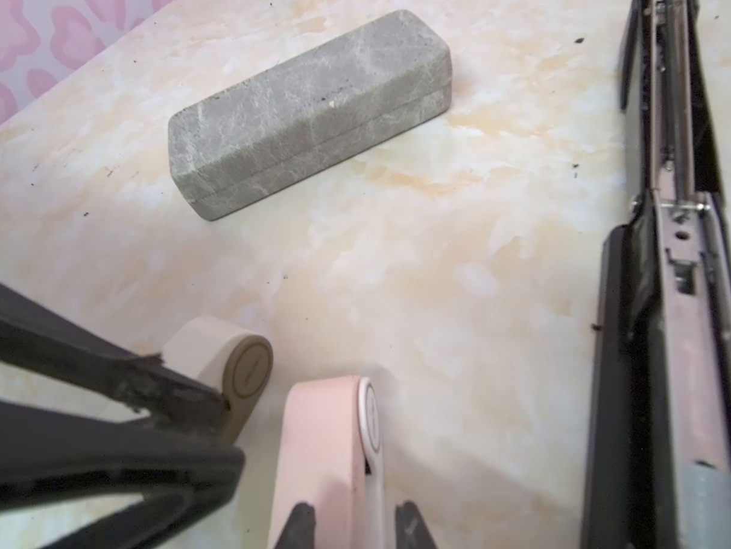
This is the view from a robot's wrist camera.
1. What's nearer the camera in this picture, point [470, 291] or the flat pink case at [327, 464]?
flat pink case at [327, 464]
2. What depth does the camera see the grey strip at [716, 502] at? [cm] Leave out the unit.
9
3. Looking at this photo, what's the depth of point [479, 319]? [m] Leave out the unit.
0.16
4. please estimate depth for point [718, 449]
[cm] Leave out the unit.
9
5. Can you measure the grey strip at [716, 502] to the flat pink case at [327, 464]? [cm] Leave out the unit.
9
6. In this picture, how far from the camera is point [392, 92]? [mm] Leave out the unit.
219
